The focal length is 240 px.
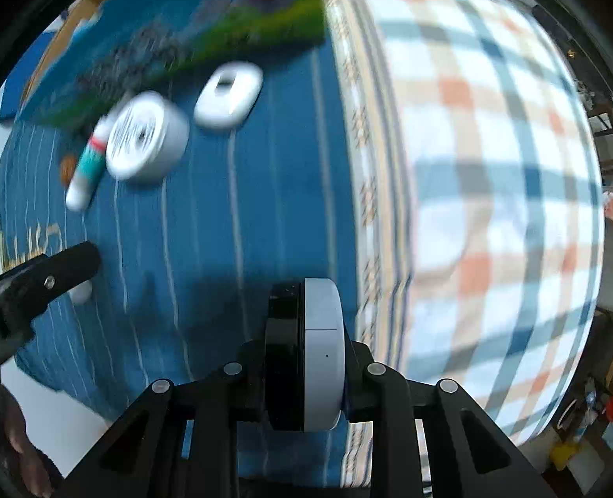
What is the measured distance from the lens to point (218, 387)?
63 millimetres

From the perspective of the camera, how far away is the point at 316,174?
0.17 meters

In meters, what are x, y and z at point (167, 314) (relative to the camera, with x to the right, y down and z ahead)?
(-0.127, 0.059, 0.187)

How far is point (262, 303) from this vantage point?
178 mm

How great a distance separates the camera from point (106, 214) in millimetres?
187

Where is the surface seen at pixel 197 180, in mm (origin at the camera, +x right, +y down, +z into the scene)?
(-89, -57, 176)

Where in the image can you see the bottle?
[87,167]

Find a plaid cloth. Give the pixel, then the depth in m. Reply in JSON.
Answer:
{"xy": [481, 190], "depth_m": 0.157}

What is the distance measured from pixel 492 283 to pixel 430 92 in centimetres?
17.4

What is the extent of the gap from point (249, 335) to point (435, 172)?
0.647 ft

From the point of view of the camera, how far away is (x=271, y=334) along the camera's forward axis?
0.08 m

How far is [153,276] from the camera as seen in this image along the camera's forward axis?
186mm

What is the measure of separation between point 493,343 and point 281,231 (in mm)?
218

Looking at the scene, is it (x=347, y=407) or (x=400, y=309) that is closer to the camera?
(x=347, y=407)

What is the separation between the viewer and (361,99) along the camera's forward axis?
0.16 meters

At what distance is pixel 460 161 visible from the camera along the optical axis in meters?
0.16

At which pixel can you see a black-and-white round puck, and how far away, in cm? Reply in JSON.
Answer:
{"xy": [305, 354], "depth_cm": 7.6}

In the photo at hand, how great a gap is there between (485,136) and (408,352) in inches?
7.94
